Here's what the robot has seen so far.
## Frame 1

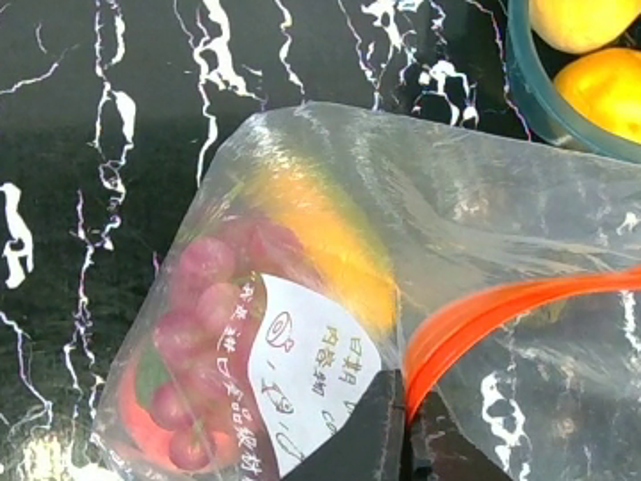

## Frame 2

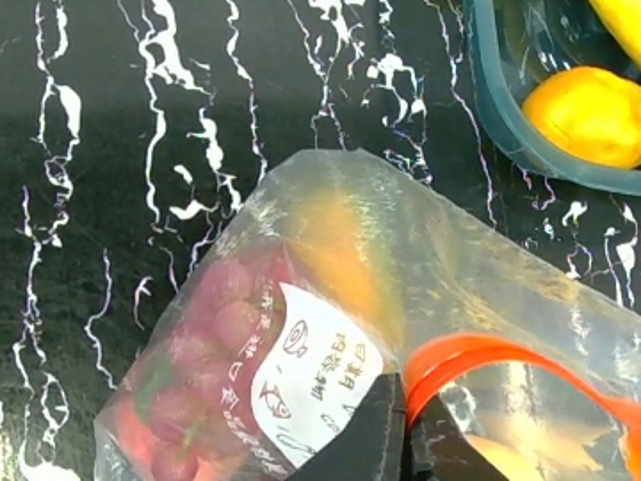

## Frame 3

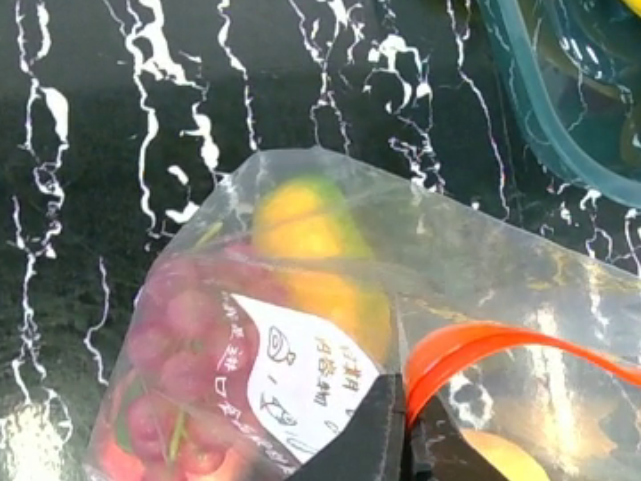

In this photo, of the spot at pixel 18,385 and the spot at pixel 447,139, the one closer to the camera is the spot at pixel 18,385.
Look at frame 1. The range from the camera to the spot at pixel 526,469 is 14.9 in.
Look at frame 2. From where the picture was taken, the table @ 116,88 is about 15.6 in away.
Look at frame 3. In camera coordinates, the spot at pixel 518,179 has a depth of 16.2 in.
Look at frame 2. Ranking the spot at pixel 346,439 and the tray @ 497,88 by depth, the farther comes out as the tray @ 497,88.
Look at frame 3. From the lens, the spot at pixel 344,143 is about 15.6 in away.
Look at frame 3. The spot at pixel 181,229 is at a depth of 14.6 in.
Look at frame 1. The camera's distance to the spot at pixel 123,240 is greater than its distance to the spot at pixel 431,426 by 10.5 in.
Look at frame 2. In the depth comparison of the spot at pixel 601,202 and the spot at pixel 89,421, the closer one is the spot at pixel 89,421.
